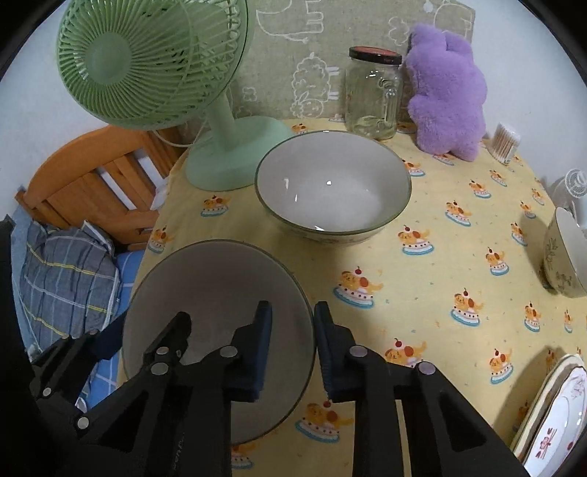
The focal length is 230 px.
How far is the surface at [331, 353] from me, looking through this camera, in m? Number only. 0.081
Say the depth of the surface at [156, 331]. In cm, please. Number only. 13.1
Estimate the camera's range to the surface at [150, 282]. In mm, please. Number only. 135
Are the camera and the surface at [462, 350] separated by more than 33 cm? no
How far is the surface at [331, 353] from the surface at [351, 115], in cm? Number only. 31.5
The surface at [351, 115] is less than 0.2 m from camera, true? no
